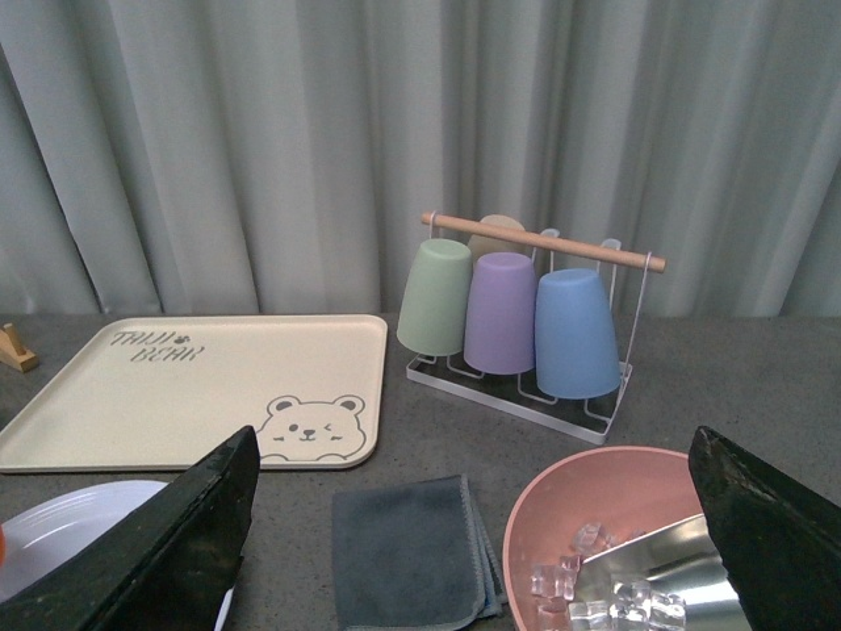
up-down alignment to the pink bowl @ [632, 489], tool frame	down 9.1 in
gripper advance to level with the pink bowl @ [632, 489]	7.7 in
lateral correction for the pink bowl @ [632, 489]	right
